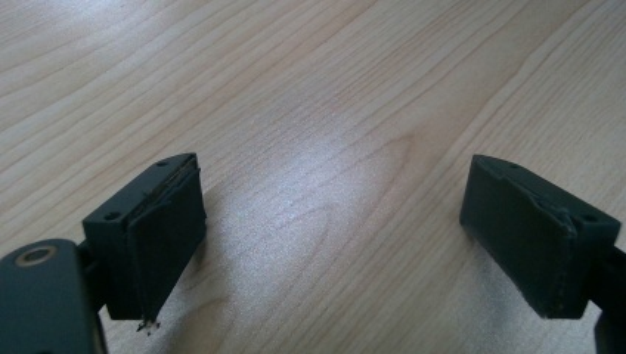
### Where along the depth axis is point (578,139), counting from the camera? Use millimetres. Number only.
117

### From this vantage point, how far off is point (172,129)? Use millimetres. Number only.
115

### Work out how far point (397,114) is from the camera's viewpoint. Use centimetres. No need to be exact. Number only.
12

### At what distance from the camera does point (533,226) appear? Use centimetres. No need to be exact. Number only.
6

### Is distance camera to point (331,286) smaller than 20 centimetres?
Yes.

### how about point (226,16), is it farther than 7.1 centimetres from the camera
Yes.

